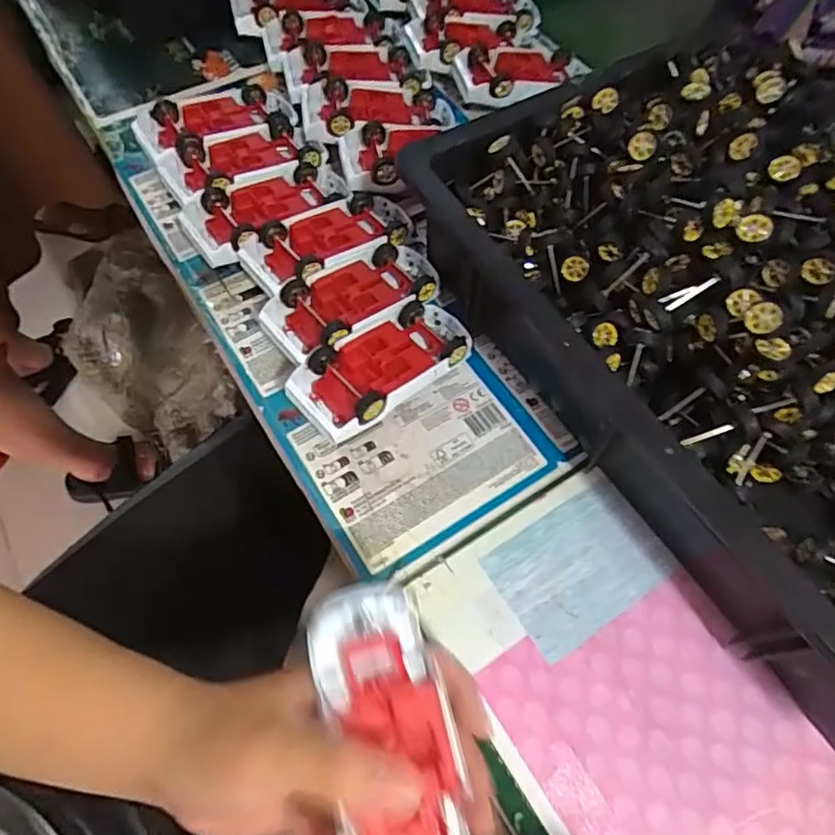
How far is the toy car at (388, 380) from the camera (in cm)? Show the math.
Edges: (305, 417), (448, 313)
Real size ~ 11.7 cm
Apparent size = sqrt((448 - 305)**2 + (417 - 313)**2) = 177 px
Focal length ~ 580 px
Distance = focal length * real size / apparent size = 580 * 11.7 / 177 = 38.3 cm
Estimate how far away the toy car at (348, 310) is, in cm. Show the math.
Edges: (270, 336), (428, 261)
Real size ~ 12.4 cm
Apparent size = sqrt((428 - 270)**2 + (336 - 261)**2) = 175 px
Distance = focal length * real size / apparent size = 580 * 12.4 / 175 = 41.1 cm
